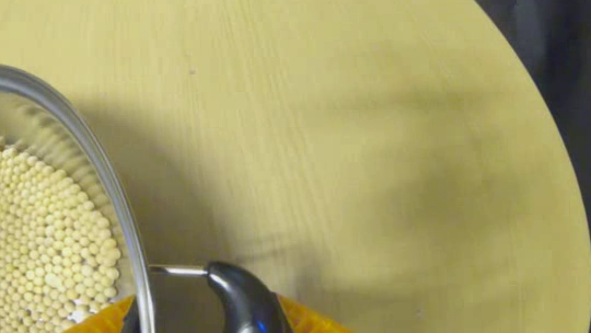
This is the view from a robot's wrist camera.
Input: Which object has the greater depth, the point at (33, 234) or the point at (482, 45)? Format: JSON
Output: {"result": "point at (482, 45)"}
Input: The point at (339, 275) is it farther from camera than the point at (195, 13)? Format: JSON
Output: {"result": false}
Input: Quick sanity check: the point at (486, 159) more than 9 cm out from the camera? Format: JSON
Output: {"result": true}
